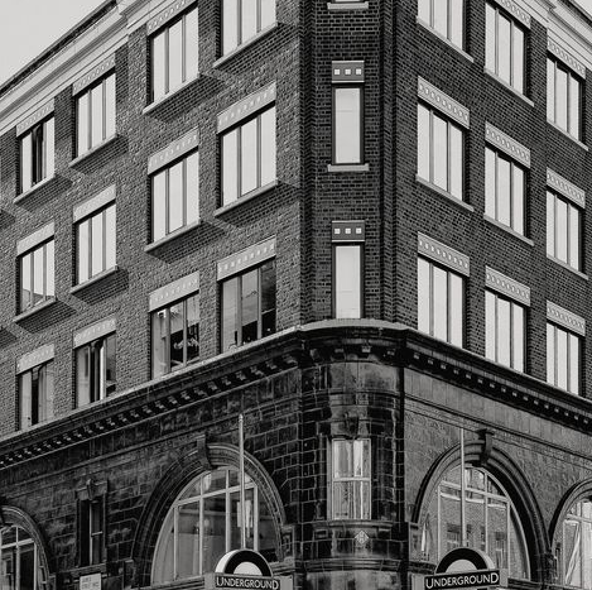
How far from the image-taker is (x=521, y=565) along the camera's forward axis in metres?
31.1

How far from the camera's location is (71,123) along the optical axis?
3198 cm

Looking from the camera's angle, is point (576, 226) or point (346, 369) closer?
point (346, 369)

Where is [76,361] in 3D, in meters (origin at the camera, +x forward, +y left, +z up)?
(33.04, 4.12, -1.25)

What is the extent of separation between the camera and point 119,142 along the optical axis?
3124cm

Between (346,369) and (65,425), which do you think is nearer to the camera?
(346,369)

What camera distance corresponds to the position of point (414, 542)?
1096 inches

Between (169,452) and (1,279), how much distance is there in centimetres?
567

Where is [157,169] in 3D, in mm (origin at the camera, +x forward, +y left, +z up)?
(30749, 2434, 2195)

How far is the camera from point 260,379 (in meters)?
28.7

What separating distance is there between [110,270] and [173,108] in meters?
3.50

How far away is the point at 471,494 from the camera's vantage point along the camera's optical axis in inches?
1166

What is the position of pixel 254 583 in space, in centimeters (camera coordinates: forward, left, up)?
(2595, 61, -425)

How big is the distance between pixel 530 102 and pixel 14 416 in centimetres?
1162

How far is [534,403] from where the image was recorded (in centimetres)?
3147

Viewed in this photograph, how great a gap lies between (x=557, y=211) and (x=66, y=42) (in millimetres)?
9570

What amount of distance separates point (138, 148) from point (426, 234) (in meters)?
5.52

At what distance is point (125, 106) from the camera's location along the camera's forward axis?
3113 centimetres

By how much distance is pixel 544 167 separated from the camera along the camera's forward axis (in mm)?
31812

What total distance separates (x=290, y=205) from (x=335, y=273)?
1335 mm
